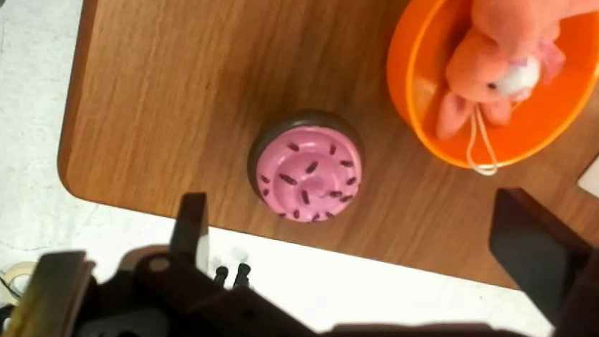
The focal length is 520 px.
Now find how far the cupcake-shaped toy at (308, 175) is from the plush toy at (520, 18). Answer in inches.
4 in or so.
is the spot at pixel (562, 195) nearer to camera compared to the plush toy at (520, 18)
No
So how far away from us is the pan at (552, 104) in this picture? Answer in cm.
Approximately 24 cm.
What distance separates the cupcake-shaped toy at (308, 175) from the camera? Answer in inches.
Somewhere near 8 in.
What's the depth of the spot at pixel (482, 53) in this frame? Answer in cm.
Close to 20 cm.
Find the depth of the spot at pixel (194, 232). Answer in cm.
Around 13 cm.
